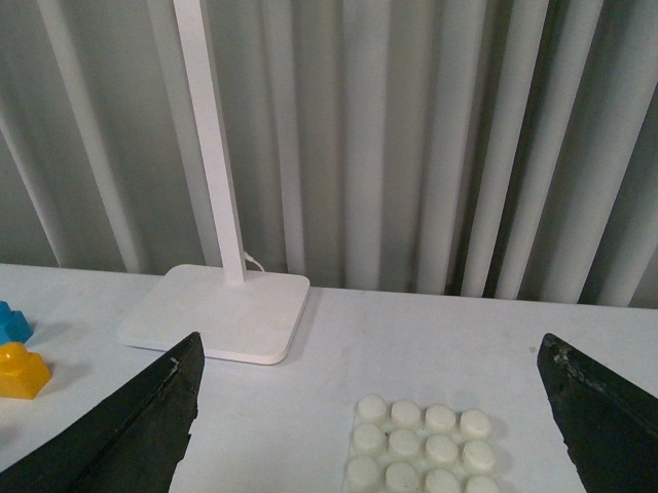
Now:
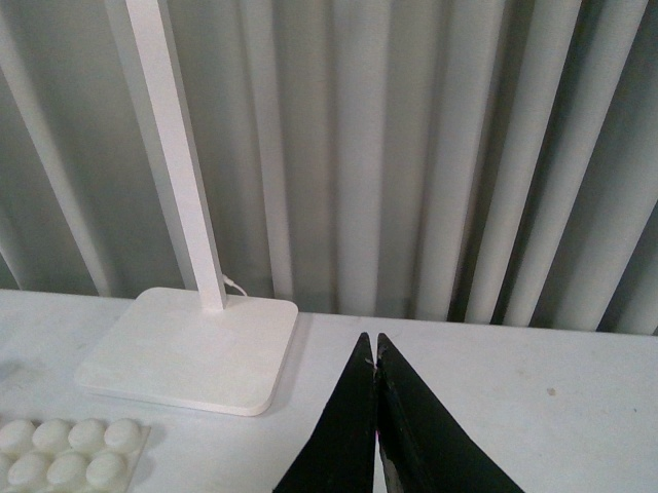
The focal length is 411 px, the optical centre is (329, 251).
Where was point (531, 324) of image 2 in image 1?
[518, 297]
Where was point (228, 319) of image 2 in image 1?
[248, 290]
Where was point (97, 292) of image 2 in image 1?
[128, 270]
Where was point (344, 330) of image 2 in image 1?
[351, 301]
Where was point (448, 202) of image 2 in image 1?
[442, 186]
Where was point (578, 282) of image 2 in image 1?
[559, 258]
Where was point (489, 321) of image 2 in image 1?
[481, 295]
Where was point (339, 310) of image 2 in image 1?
[346, 287]
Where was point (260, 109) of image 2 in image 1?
[279, 104]
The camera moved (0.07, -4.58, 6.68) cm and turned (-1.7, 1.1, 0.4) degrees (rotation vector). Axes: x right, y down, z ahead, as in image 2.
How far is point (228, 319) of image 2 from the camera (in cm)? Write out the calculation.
Same point in image 1: (248, 290)
Lens distortion: small
Corrected for the turn = (248, 290) rotated by (1.7, -1.1, -0.4) degrees = (240, 278)
Disparity in y = 278 − 319 = -41 px
Pixels from centre = 278 − 251 = 27 px
Depth = (focal length × move down − pixels from centre × move ahead) / disparity = (411 × (-4.58) − 27 × 6.68) / (-41) = (-1882.38 − 180.36) / (-41) = -2062.74 / (-41) = 50.3 cm
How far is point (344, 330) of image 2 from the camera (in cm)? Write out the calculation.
Same point in image 1: (351, 301)
Lens distortion: small
Corrected for the turn = (351, 301) rotated by (1.7, -1.1, -0.4) degrees = (343, 289)
Disparity in y = 289 − 330 = -41 px
Pixels from centre = 289 − 251 = 38 px
Depth = (focal length × move down − pixels from centre × move ahead) / disparity = (411 × (-4.58) − 38 × 6.68) / (-41) = (-1882.38 − 253.84) / (-41) = -2136.22 / (-41) = 52.1 cm
